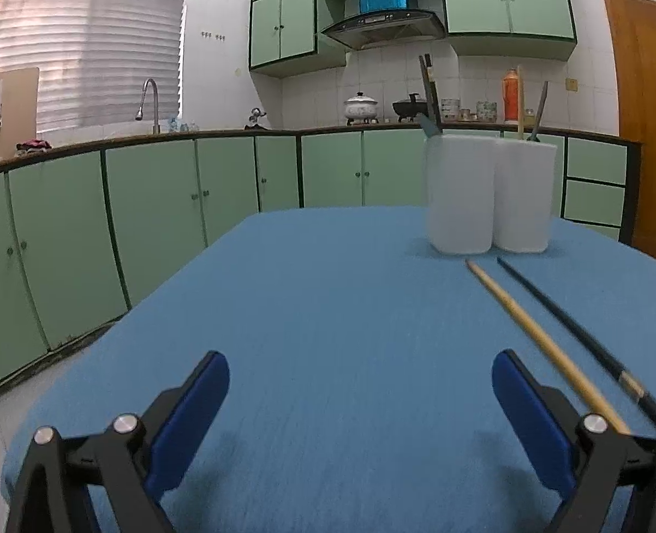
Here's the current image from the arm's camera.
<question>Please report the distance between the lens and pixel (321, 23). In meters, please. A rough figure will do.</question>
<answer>2.0</answer>
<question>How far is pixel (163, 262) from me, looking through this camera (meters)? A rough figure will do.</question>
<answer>1.4</answer>
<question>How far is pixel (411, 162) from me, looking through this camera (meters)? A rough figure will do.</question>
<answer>1.9</answer>
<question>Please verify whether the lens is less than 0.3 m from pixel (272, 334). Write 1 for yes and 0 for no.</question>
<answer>1</answer>
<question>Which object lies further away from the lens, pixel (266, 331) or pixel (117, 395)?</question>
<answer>pixel (266, 331)</answer>
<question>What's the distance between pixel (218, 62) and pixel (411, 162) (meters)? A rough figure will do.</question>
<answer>1.6</answer>
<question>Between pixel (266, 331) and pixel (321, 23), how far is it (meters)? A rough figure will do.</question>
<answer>2.6</answer>
